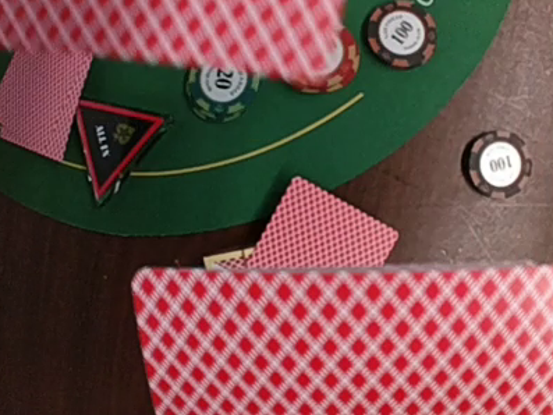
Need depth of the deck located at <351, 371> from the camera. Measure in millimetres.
62 millimetres from the camera.

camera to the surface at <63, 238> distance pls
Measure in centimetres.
The camera is 28.1 centimetres from the surface at <63, 238>.

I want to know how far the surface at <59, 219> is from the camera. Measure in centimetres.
Somewhere near 27.7 centimetres.

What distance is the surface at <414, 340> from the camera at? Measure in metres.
0.059 metres, roughly.

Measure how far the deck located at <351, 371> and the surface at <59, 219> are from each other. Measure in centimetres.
It's about 26.2 centimetres.

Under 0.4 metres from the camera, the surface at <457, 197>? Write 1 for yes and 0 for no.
1

